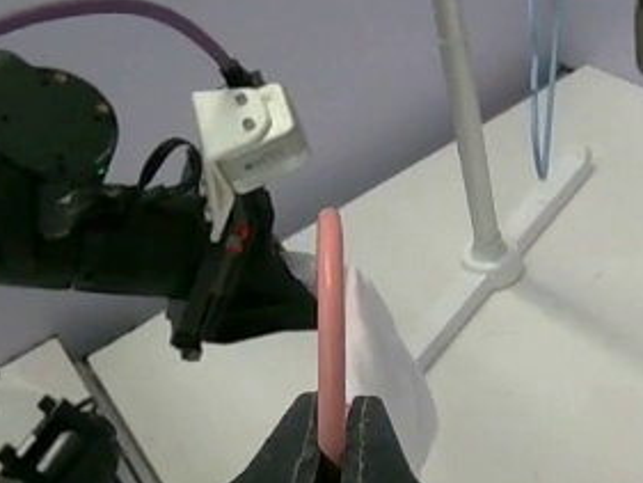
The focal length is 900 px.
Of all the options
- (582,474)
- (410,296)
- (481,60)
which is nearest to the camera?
(582,474)

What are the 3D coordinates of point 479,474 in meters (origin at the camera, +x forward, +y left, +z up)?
(0.693, -0.125, -0.184)

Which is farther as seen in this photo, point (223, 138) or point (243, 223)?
point (243, 223)

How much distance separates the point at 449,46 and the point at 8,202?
416 millimetres

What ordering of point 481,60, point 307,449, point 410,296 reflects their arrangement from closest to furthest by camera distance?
1. point 307,449
2. point 410,296
3. point 481,60

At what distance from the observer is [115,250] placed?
0.444 m

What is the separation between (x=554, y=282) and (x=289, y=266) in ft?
1.318

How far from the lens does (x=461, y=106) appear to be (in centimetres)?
75.0

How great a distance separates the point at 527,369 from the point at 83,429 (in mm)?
368

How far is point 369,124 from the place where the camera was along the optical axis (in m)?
1.036

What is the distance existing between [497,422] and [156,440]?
313mm

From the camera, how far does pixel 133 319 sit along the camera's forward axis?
989mm

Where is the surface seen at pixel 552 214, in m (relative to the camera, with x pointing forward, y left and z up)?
(0.909, -0.236, 0.028)

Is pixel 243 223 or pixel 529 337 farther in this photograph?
pixel 529 337

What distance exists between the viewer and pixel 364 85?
1.011 m

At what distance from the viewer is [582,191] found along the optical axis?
93.5 cm

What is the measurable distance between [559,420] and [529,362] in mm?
70

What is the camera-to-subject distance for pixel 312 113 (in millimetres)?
994

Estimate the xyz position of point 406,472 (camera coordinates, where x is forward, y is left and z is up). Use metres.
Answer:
(0.104, -0.010, -0.027)

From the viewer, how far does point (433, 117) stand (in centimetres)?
107.5

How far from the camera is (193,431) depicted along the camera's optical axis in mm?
819

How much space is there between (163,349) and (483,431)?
358 mm

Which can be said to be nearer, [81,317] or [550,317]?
[550,317]
